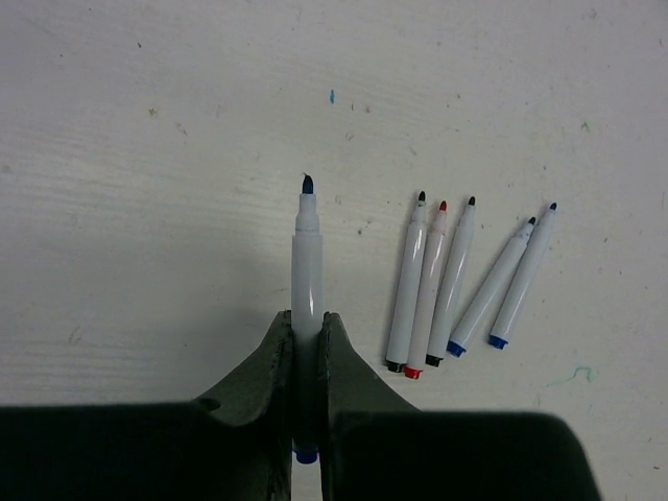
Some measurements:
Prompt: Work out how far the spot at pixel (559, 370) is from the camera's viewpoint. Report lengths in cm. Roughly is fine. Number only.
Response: 24

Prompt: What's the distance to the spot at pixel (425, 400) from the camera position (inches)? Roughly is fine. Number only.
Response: 8

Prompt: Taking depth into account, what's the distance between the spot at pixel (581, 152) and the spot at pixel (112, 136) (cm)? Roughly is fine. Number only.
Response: 25

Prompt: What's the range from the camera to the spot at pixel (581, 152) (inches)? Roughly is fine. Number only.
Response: 9

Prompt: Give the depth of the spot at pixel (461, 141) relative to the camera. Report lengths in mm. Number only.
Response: 211

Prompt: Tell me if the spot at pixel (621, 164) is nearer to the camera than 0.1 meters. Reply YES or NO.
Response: NO.

